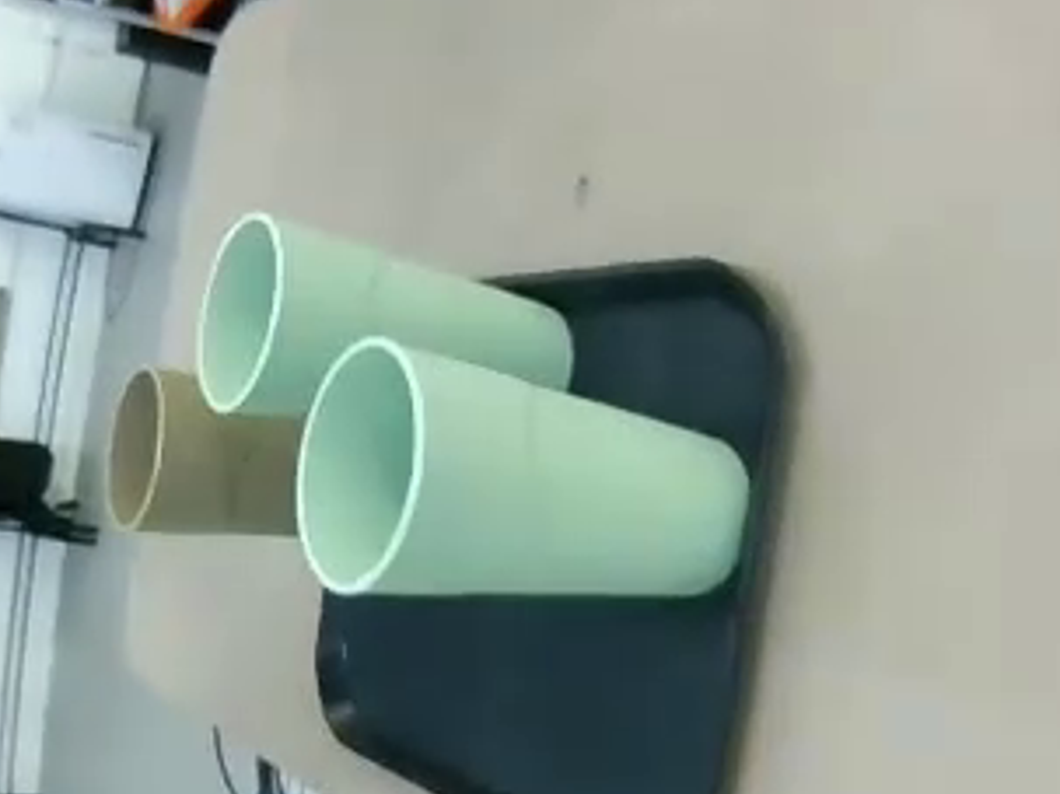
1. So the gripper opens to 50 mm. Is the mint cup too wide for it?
yes
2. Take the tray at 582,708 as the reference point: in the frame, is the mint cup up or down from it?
up
